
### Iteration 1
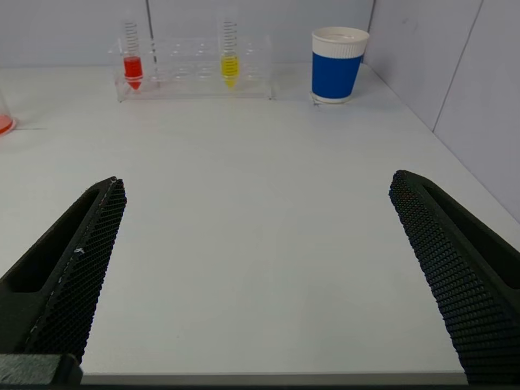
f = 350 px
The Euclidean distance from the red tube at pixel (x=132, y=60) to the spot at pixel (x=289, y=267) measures 40.5 centimetres.
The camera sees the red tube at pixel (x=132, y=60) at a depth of 51.2 centimetres.
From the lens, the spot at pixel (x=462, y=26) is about 41.1 centimetres away.

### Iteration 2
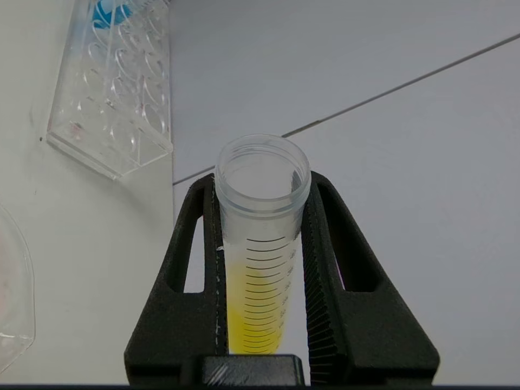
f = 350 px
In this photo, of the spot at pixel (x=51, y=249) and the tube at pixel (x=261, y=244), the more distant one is the spot at pixel (x=51, y=249).
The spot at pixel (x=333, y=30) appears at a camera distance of 41.1 centimetres.
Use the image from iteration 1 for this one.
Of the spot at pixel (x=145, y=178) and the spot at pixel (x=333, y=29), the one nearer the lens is the spot at pixel (x=145, y=178).
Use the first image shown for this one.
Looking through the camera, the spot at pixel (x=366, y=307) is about 25.6 centimetres away.
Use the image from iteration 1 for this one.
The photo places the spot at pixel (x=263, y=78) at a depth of 56.5 centimetres.
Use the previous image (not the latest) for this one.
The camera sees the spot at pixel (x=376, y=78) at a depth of 62.9 centimetres.
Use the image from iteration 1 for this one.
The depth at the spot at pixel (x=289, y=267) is 28.3 centimetres.
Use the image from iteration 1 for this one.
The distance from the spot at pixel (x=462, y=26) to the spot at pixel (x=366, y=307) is 34.2 centimetres.
